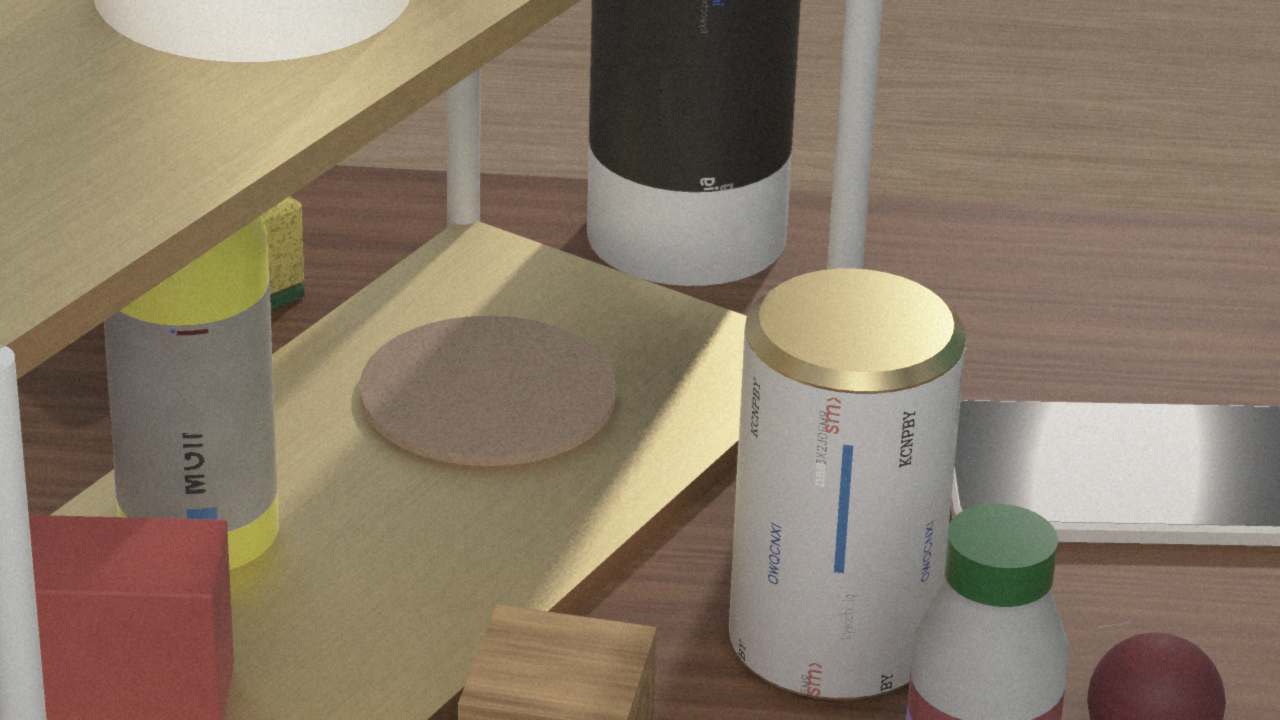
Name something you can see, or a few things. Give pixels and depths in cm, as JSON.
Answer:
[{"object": "coaster", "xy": [487, 390], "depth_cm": 115.6}, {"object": "bottle", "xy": [992, 623], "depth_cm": 91.0}]

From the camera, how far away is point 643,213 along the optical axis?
1.234 metres

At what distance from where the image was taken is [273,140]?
85.9 centimetres

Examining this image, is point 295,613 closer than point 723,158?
Yes

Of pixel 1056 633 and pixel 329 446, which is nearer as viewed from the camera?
pixel 1056 633

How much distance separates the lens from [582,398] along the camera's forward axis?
3.785 ft

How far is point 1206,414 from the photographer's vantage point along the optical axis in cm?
116.8

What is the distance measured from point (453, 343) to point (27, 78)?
1.050ft

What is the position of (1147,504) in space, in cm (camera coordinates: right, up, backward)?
(16.9, -4.8, -112.1)

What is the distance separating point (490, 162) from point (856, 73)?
1.704m

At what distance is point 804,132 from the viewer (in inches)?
113.19

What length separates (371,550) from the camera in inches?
42.63

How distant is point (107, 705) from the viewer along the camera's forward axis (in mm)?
991

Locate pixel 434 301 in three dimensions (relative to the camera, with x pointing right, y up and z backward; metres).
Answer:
(-0.074, 0.021, -1.212)

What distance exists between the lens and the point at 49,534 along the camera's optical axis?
3.255 ft

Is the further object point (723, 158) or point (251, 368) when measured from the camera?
point (723, 158)

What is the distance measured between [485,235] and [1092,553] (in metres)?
0.274

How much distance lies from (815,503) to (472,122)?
29.4 centimetres
